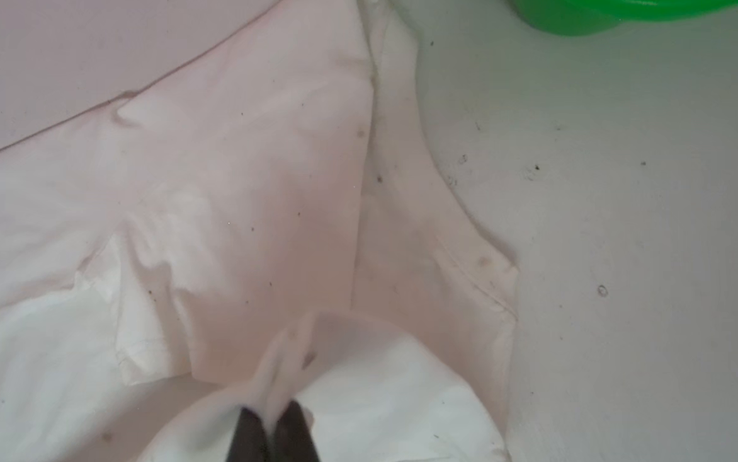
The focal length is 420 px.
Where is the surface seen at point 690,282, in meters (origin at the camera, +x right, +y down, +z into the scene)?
(0.166, 0.023, 0.284)

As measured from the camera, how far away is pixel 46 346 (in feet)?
0.88

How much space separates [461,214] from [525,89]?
0.274 feet

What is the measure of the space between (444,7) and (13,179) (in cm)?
34.0

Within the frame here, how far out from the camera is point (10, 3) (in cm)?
28.3

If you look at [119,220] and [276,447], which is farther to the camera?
[119,220]

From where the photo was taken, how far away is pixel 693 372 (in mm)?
281

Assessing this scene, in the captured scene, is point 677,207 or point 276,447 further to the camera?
point 677,207

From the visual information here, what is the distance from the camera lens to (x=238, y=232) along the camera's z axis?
27.8 centimetres

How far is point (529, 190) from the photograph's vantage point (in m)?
0.28

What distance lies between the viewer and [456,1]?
29.2cm

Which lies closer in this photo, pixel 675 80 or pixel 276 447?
pixel 276 447

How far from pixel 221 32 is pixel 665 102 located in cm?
28.1

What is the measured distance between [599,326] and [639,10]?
0.517ft

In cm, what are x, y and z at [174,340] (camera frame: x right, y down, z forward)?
(-13.2, 7.0, 27.1)

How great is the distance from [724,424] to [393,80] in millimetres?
242

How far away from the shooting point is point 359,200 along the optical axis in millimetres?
282

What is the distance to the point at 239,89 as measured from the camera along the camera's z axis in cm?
28.0

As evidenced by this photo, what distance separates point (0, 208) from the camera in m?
0.27

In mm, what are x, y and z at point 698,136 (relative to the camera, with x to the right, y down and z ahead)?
(177, -53, 288)

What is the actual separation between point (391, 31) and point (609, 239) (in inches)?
6.78
